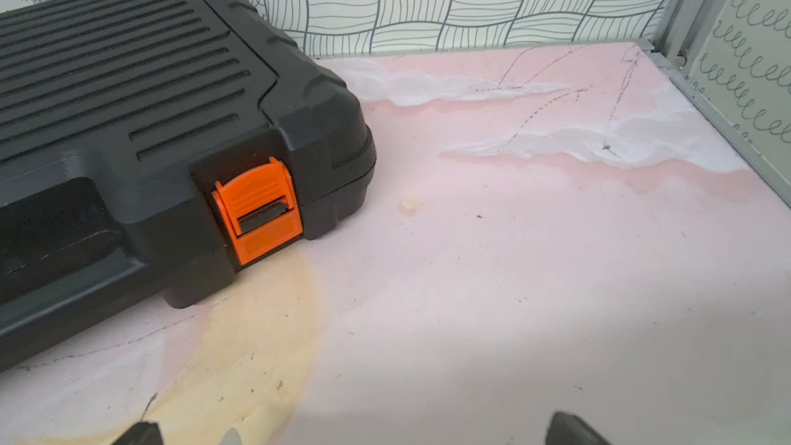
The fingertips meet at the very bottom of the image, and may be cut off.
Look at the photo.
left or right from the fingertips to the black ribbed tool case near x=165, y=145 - Left.
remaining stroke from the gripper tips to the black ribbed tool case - 11.8cm.
